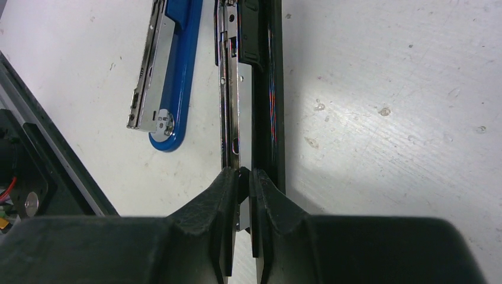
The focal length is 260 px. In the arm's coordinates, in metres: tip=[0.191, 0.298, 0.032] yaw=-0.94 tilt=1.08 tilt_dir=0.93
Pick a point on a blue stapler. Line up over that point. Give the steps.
Blue stapler: pixel (161, 97)
Where the gripper would land: (243, 173)
Offset right in the image ≈ -0.083 m
Offset up in the image ≈ 0.062 m
Image right, in the arm's axes = (cos(yaw), sin(yaw)) = (cos(-0.94), sin(-0.94)) = (0.590, -0.808)
Image up, in the arm's axes = (-sin(yaw), cos(yaw)) = (0.808, 0.590)
Move = offset right × image right + offset up × image up = -0.083 × (0.590, -0.808) + 0.062 × (0.808, 0.590) = (0.001, 0.104) m
Target = tip + move = (0.191, 0.298) + (0.001, 0.104) = (0.192, 0.402) m
Length of the move = √(0.001² + 0.104²) = 0.104 m
Already lined up (within 0.02 m)? 0.104 ≥ 0.02, so no
